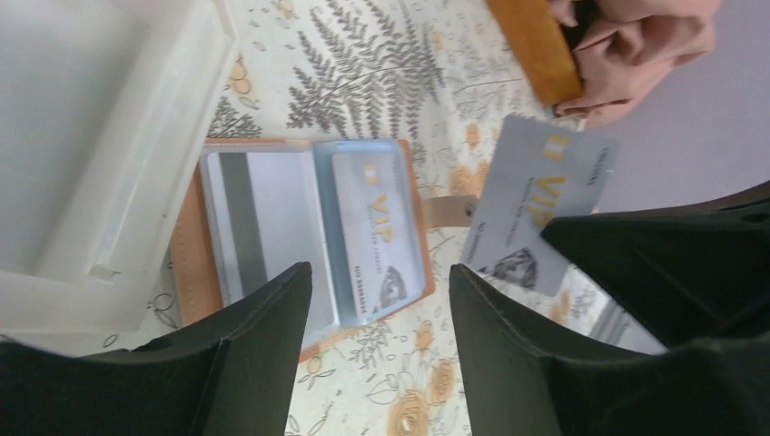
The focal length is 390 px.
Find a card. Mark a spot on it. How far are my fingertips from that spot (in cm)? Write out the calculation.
Where the fingertips would meet: pixel (381, 271), depth ≈ 14.9 cm
Card: pixel (538, 216), depth ≈ 19.7 cm
Ahead = object depth - fingertip depth = 19.7 - 14.9 = 4.8 cm
Right of the fingertips ≈ 7.8 cm
Down from the fingertips ≈ -2.2 cm
Total distance = sqrt(ahead^2 + right^2 + down^2) = sqrt(4.8^2 + 7.8^2 + (-2.2)^2) = 9.4 cm
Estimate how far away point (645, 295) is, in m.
0.18
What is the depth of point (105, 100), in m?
0.14
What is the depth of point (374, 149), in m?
0.22
